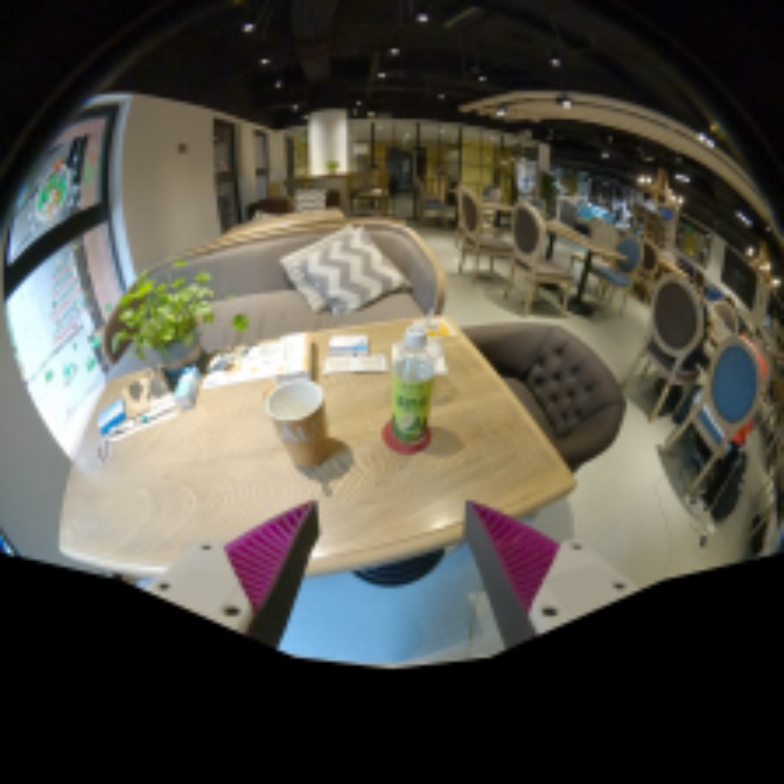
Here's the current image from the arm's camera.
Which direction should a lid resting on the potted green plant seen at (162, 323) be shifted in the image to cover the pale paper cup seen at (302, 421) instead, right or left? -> right
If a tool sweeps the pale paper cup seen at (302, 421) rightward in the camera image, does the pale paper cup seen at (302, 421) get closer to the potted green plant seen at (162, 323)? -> no
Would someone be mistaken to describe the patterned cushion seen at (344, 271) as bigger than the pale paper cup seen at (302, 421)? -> no
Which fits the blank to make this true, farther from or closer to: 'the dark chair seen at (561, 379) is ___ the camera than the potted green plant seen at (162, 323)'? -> farther from
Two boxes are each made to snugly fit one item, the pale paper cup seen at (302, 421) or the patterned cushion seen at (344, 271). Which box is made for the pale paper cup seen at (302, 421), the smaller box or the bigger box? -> the smaller box
